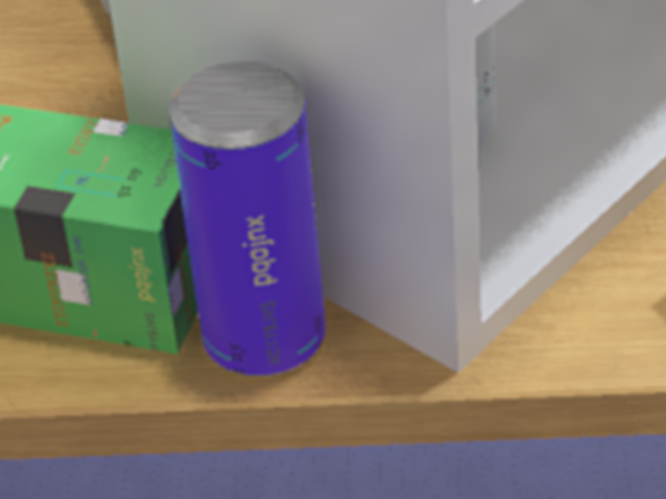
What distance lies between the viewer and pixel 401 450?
6.495ft

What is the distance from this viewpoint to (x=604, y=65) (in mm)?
984

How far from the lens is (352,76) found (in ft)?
2.612

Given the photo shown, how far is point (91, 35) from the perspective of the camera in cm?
105.6

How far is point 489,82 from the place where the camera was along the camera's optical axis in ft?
3.023

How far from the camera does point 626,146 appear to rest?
939mm

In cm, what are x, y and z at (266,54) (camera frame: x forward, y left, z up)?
(82.8, 2.7, 7.9)

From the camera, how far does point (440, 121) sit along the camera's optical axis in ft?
2.539

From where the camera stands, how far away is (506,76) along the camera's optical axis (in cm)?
98.3

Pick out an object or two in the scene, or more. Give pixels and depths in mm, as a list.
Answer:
- box (33, 221): 850 mm
- can (249, 215): 801 mm
